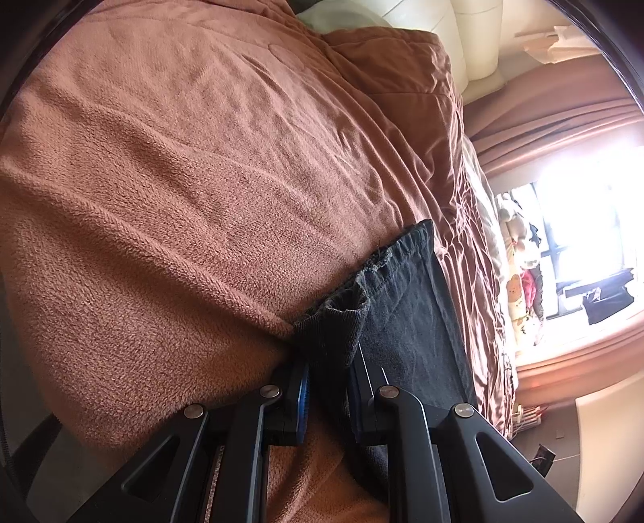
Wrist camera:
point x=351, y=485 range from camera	10cm
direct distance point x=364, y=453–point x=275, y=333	8cm
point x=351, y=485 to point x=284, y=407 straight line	9cm
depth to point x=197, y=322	7cm
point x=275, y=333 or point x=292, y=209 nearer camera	point x=275, y=333
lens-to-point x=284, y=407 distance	7cm
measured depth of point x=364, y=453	10cm
